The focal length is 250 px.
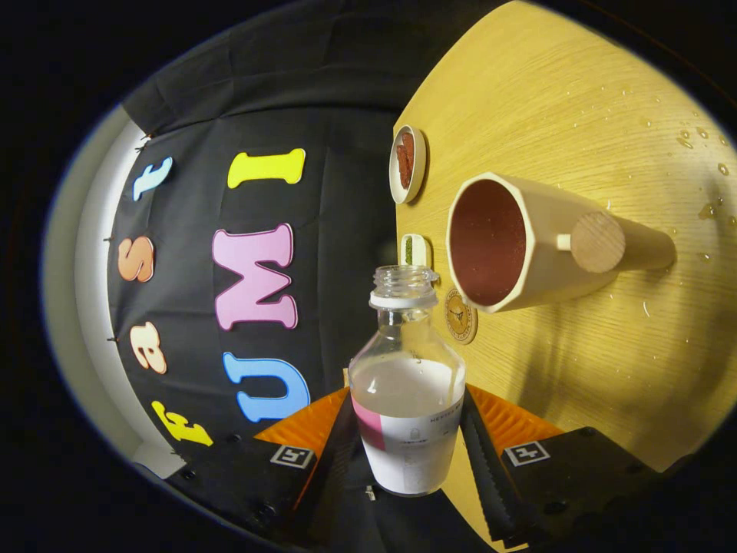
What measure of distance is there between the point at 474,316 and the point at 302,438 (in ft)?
0.848

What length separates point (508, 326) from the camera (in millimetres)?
225

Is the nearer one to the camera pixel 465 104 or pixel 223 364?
pixel 465 104

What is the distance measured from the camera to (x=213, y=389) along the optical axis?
2.306 feet

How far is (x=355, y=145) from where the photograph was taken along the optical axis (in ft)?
2.594

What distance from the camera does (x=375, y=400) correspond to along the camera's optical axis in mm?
101

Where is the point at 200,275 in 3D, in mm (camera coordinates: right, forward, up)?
(-577, 720, 12)

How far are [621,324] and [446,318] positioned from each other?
0.279 m

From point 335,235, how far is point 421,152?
1.334 feet

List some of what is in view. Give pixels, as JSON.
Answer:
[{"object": "cream cup", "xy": [527, 242]}, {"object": "uncapped clear plastic bottle", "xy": [408, 385]}]

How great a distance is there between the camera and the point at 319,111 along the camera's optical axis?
78.3 cm

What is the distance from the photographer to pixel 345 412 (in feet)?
0.367

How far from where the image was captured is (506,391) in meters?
0.220

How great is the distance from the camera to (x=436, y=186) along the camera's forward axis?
16.96 inches

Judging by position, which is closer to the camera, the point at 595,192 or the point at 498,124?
the point at 595,192

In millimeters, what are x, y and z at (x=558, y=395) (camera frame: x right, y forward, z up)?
(158, 146, -119)

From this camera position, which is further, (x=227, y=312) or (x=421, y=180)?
(x=227, y=312)

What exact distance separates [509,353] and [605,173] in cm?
21.8
